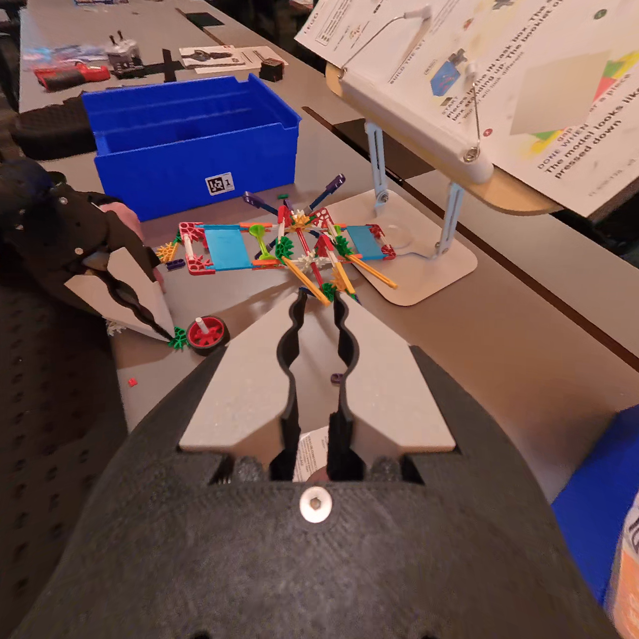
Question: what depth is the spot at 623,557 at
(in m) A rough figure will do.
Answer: 0.12 meters

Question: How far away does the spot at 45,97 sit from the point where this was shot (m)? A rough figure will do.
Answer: 0.64 meters

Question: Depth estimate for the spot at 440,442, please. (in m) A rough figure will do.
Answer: 0.06 meters

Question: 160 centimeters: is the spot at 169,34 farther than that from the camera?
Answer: no

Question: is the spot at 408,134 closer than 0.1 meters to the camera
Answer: no

